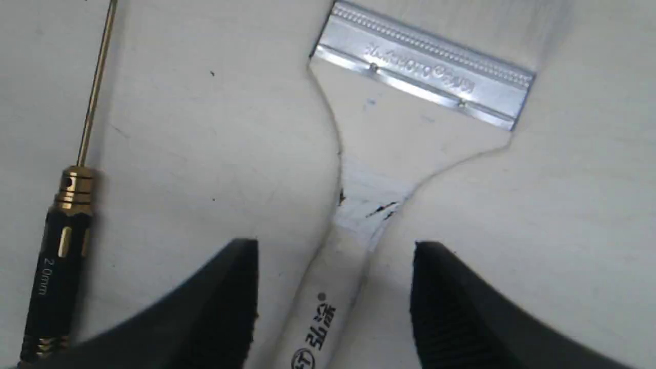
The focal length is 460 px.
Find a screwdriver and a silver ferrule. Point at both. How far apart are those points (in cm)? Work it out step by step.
Screwdriver: pixel (62, 246), depth: about 18.8 cm
Silver ferrule: pixel (425, 77), depth: about 20.1 cm
Gap in the image plane: about 16.7 cm
Depth gap = 20.1 - 18.8 = 1.3 cm
Straight-line distance = sqrt(gap in the image plane^2 + depth gap^2) = sqrt(16.7^2 + 1.3^2) = 16.8 cm
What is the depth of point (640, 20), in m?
0.20
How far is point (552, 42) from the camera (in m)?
0.20
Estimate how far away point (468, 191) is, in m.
0.20
